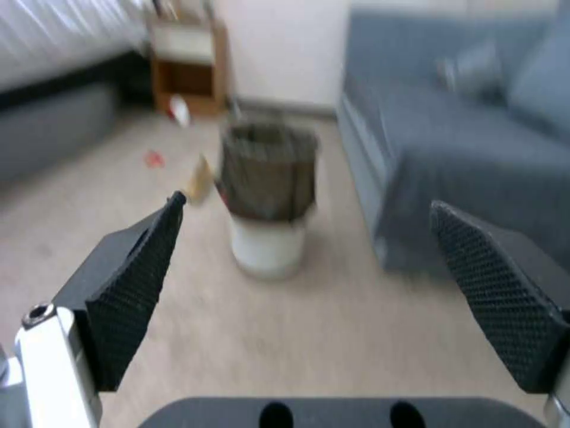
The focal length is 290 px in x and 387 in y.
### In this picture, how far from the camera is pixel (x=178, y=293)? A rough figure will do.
Its depth is about 64 centimetres.

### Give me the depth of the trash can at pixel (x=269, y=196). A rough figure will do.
Its depth is about 64 centimetres.

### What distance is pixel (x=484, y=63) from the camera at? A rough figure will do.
111 centimetres from the camera.

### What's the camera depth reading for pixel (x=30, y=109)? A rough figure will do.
Depth: 98 centimetres.

